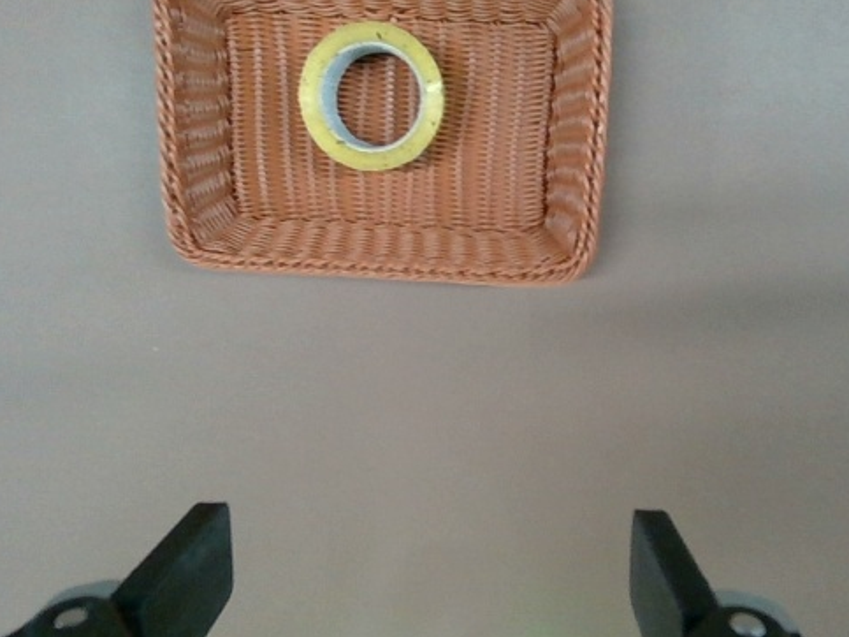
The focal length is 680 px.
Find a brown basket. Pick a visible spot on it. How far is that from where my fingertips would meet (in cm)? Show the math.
Where the fingertips would meet: pixel (432, 546), depth ≈ 16.4 cm
Brown basket: pixel (494, 206), depth ≈ 59.3 cm
Ahead = object depth − fingertip depth = 59.3 − 16.4 = 42.9 cm
Right of the fingertips ≈ 2.8 cm
Down from the fingertips ≈ -13.4 cm
Distance = √(ahead² + right² + down²) = √(42.9² + 2.8² + (-13.4)²) = 45.0 cm
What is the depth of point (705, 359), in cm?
62.9
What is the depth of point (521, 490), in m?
0.658
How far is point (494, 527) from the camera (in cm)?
66.6
